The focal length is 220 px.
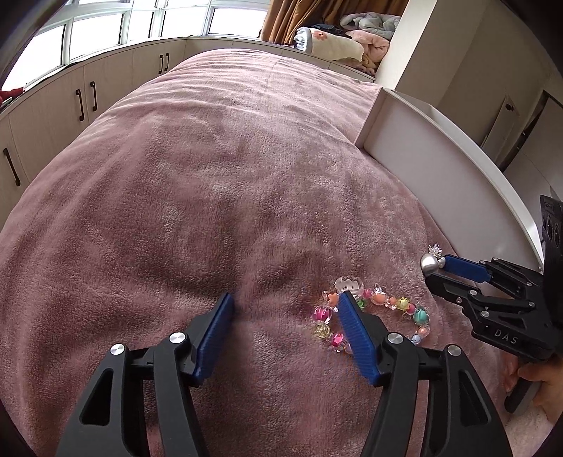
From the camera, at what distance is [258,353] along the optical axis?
0.10 metres

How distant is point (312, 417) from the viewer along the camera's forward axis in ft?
0.27

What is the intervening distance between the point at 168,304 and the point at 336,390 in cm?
9.9

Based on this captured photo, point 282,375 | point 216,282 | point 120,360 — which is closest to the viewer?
point 120,360

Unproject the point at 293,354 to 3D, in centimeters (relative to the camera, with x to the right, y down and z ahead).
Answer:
(0.5, 5.7, 10.0)

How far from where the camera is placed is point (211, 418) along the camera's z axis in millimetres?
71

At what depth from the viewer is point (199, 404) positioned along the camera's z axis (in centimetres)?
7.3

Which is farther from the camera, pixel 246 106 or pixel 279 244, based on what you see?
pixel 246 106

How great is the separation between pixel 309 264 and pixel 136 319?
10.6cm

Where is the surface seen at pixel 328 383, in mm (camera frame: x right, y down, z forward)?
(23, 73, 94)

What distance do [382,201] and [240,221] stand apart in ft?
0.46

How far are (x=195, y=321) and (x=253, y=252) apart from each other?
56 millimetres

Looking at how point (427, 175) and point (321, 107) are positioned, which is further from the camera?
point (321, 107)

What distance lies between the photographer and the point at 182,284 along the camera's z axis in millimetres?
106

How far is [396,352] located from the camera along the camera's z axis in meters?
0.06

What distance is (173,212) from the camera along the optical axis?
0.12 m

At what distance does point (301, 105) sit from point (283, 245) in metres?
0.26

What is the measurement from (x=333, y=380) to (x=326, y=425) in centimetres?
2.7

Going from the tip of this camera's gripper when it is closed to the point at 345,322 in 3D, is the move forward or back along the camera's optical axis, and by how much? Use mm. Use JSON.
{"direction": "back", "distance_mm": 25}

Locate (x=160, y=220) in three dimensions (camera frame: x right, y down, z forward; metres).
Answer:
(-0.076, -0.013, 0.118)

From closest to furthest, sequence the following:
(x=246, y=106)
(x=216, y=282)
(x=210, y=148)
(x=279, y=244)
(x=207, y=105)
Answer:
(x=216, y=282) < (x=279, y=244) < (x=210, y=148) < (x=207, y=105) < (x=246, y=106)

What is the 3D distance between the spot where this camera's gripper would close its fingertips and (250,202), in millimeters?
68

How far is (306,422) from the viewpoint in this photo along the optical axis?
79 mm

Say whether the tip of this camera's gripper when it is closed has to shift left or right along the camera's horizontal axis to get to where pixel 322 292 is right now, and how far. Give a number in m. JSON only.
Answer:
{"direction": "right", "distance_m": 0.023}

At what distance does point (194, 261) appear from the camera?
0.372 ft

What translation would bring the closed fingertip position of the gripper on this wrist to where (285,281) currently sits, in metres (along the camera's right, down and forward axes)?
(0.001, -0.012, -0.006)

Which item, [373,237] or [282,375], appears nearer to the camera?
[282,375]
